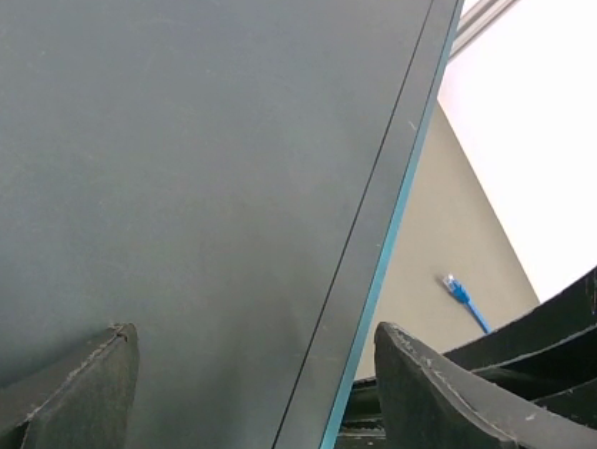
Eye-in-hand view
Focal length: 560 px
Relative to the camera, is pixel <357, 130> nearer than pixel <434, 235>? yes
What's the depth to pixel <84, 406>? 10.3 centimeters
Quick one: depth of pixel <83, 123>? 16.7 centimeters
Who's farther from the camera here, pixel <586, 441> or pixel <260, 19>? pixel <260, 19>
If I'm looking through this camera, how far away is pixel <522, 308>? 78.3 centimeters
Between pixel <434, 235> and pixel <357, 130>, how far is it? 52.9 centimeters
